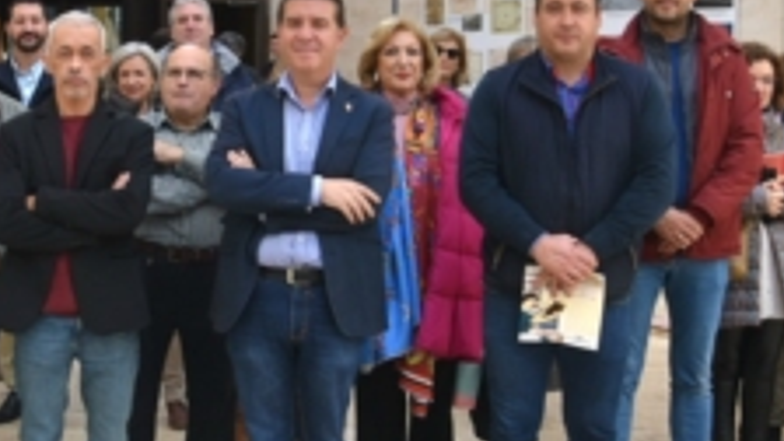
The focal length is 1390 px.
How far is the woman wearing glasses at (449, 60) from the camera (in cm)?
585.2
